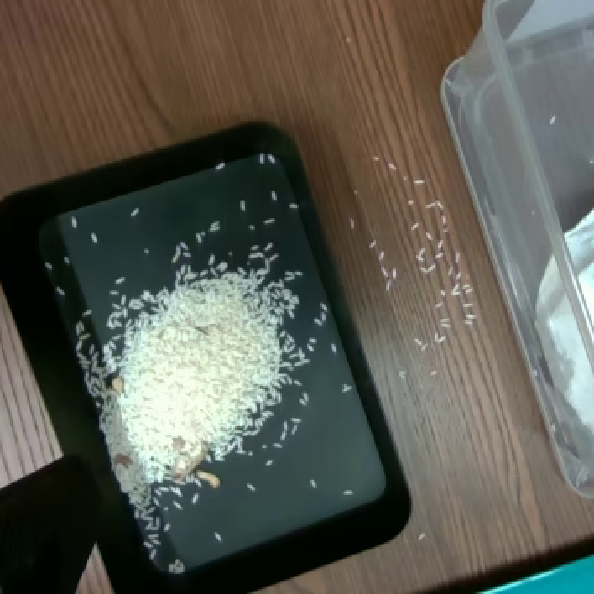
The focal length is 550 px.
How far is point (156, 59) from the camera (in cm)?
35.5
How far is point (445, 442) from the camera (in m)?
0.38
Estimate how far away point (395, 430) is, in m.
0.38
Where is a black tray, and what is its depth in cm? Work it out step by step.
Pixel: (287, 526)
Opposite edges: (52, 418), (351, 320)
Size in pixels = √((351 - 52)² + (418 - 320)²) = 315 px
Actual size ≈ 19.3 cm
Distance = focal length · actual size / size in pixels = 550 · 19.3 / 315 = 33.7 cm
